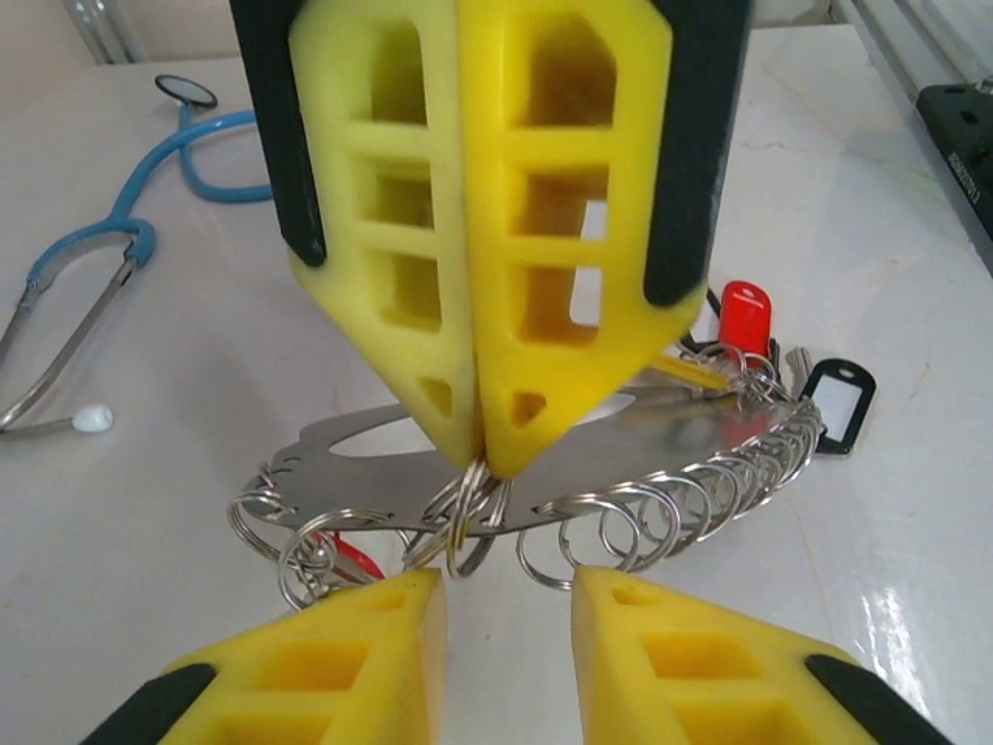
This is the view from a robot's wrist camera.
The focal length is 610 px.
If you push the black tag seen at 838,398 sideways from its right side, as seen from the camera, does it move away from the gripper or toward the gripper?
toward the gripper
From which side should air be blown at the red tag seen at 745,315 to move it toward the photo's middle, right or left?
right
